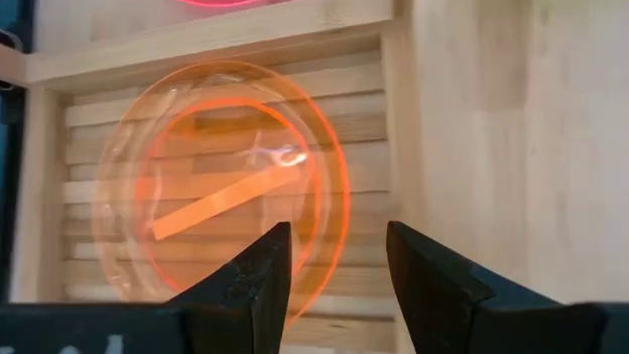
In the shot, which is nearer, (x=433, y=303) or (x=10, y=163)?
(x=433, y=303)

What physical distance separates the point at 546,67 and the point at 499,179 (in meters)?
0.06

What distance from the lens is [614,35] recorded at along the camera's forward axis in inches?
5.93

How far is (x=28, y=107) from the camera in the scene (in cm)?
22.0

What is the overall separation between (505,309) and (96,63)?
0.773ft

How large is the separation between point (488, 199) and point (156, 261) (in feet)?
0.62

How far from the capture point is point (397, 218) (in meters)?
0.15

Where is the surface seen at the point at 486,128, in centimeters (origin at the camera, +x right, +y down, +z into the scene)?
(8.5, -2.4, 16.1)

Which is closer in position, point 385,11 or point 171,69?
point 385,11

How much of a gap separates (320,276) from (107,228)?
144 mm

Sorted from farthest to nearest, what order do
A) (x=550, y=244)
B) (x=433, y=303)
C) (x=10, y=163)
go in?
1. (x=10, y=163)
2. (x=550, y=244)
3. (x=433, y=303)

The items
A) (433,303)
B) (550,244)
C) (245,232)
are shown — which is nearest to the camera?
(433,303)

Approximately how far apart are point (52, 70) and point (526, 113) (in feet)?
0.91

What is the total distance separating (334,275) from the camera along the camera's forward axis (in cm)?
17.2

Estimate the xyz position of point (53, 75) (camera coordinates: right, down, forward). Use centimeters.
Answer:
(-16.6, -6.5, 20.4)

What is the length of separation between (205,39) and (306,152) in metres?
0.08

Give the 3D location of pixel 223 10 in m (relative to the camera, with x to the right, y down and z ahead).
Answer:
(-0.058, -0.106, 0.205)

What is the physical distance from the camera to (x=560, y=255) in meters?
0.15

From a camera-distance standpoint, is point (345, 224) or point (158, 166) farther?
point (158, 166)

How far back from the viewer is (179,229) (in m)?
0.20

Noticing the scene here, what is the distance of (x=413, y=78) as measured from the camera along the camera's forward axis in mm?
157

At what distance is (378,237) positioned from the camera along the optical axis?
16.8 centimetres

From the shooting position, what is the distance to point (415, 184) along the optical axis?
154 mm
